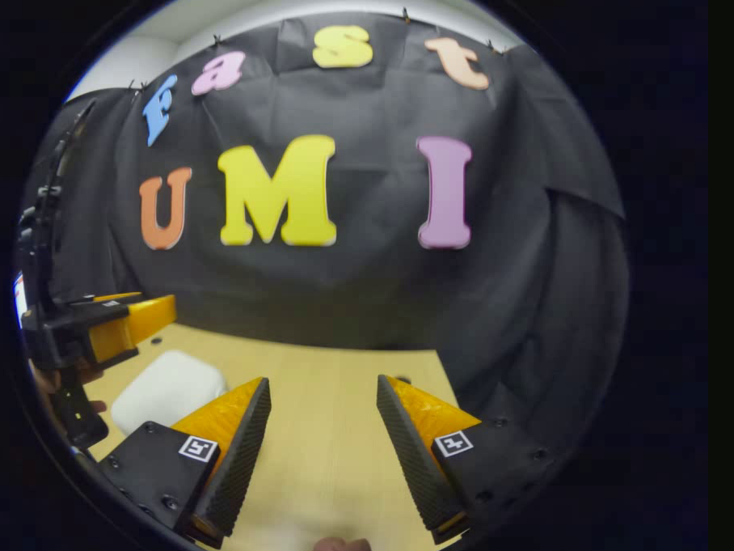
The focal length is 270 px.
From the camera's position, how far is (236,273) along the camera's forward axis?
75.3cm

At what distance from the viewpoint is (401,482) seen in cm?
34.8

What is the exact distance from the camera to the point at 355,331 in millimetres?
802

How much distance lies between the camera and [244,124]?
64.2cm

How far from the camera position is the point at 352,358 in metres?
0.77

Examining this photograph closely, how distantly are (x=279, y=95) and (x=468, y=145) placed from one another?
0.58 meters

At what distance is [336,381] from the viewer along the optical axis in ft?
2.14

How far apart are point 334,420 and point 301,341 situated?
1.185 ft

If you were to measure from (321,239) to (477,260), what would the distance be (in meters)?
0.46

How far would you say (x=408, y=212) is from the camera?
0.71 meters

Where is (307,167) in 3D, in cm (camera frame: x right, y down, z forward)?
(-15.0, -34.3, 67.4)

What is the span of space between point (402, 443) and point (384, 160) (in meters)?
0.73

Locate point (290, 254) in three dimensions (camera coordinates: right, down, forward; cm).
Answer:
(-21.6, -7.2, 73.9)

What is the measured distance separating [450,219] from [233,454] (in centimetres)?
75.4

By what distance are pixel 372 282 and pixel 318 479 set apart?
0.58 meters

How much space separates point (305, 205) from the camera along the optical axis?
0.70m

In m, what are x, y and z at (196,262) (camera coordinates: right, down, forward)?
(-0.558, -0.061, 0.754)

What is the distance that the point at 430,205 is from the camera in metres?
0.70
